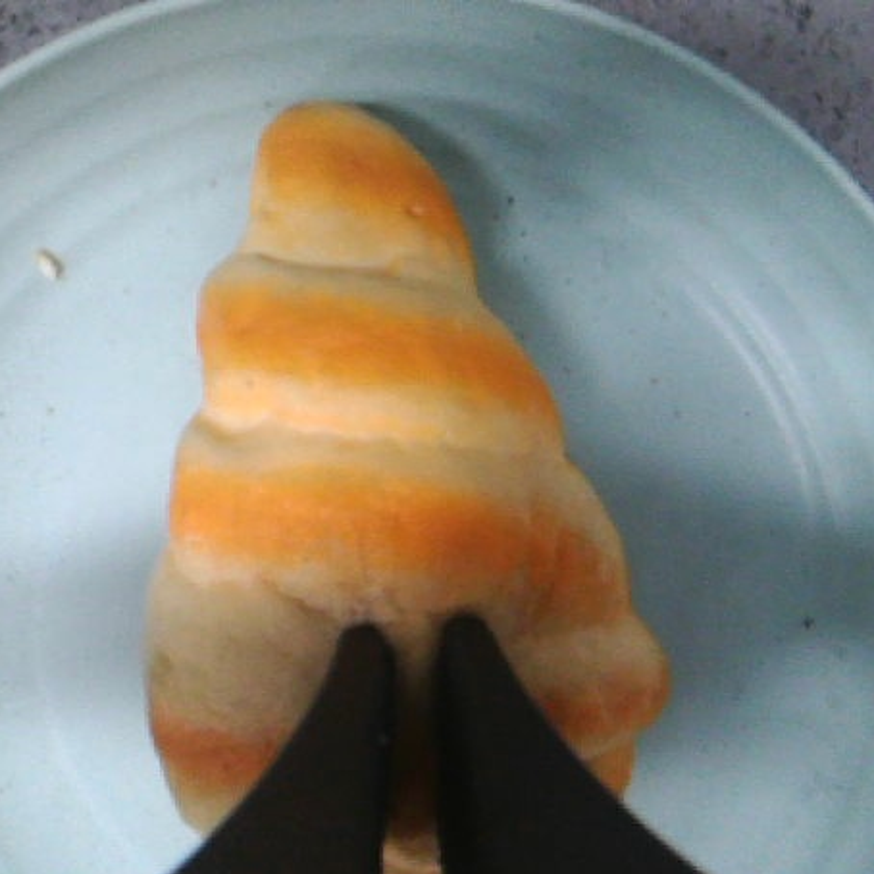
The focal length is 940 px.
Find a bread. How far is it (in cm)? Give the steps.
Position in the image: (374, 472)
Edges: (149, 616), (558, 423)
Size in pixels = √((558 - 149)² + (616 - 423)²) = 452 px
Physical size ≈ 6.2 cm
Depth = focal length · physical size / size in pixels = 940 · 6.2 / 452 = 12.9 cm
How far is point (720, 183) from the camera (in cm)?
15.6
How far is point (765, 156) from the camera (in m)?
0.151
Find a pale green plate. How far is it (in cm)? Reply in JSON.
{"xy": [751, 355], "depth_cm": 16.6}
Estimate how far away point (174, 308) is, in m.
0.158
